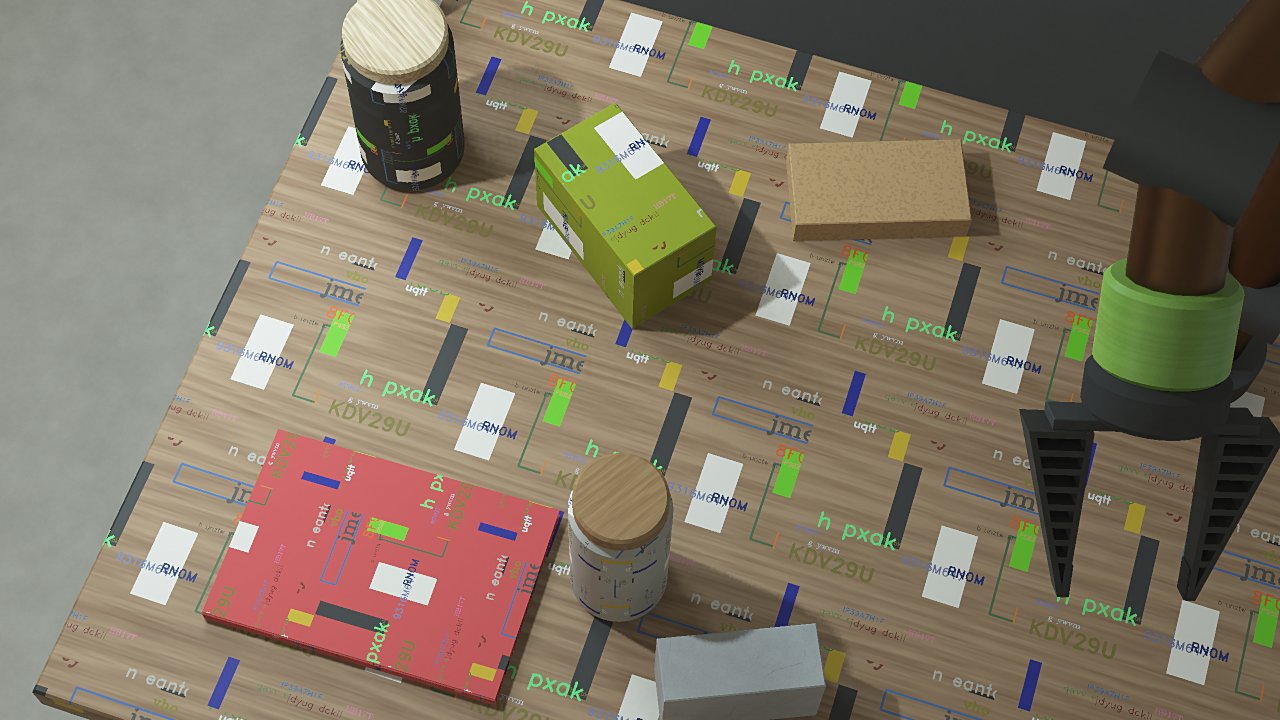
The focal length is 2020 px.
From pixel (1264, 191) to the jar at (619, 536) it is 0.45 m.
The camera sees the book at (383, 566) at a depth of 1.34 m.
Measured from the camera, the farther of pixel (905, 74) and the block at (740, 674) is pixel (905, 74).
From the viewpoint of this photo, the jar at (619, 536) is 1.21 m away.
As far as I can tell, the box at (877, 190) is 1.45 m from the camera.
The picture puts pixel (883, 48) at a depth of 2.06 m.
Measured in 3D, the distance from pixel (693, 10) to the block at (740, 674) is 1.02 m.
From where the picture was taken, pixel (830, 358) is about 1.42 m away.
